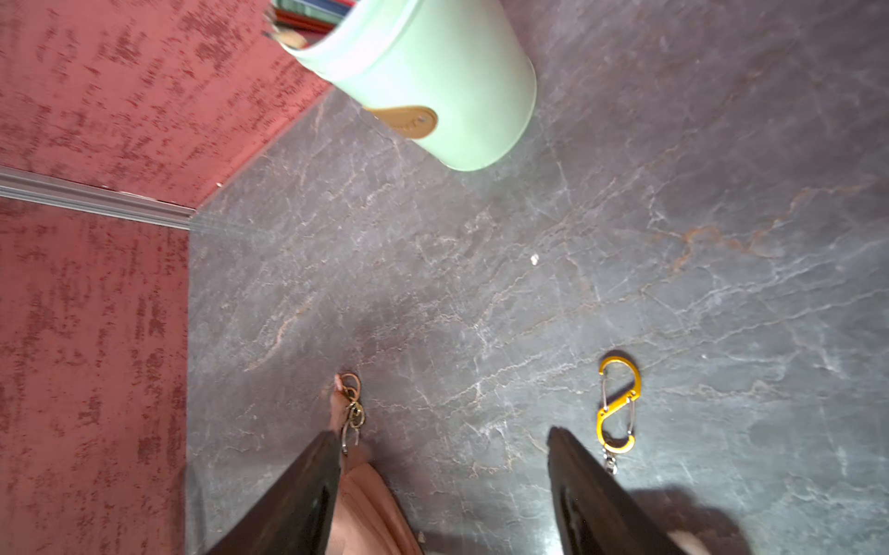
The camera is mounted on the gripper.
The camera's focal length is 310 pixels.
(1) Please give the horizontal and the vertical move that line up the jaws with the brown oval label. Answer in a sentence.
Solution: Translate 0.019 m left and 0.079 m up.
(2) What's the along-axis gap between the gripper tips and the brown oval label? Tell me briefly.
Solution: Around 0.158 m forward.
